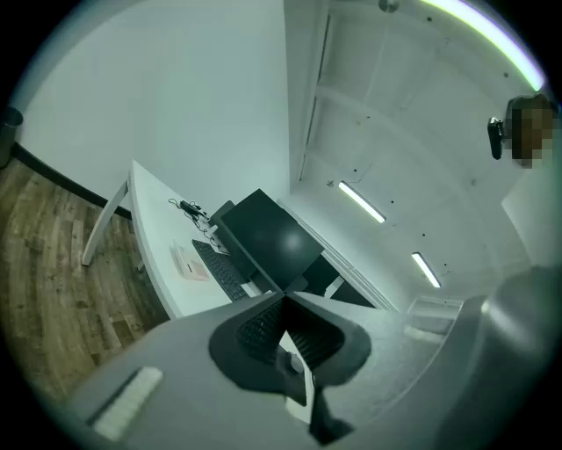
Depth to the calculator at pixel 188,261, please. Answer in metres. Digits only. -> 0.34
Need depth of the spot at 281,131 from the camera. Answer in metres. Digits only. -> 1.79
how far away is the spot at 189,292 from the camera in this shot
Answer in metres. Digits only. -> 0.28
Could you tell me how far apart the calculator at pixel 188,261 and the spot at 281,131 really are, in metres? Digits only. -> 2.13
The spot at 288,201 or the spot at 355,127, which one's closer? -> spot at 355,127
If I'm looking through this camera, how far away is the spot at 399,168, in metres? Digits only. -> 1.66
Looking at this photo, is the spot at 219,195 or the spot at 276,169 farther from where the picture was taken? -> spot at 276,169
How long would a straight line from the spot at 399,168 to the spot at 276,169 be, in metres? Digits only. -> 2.16
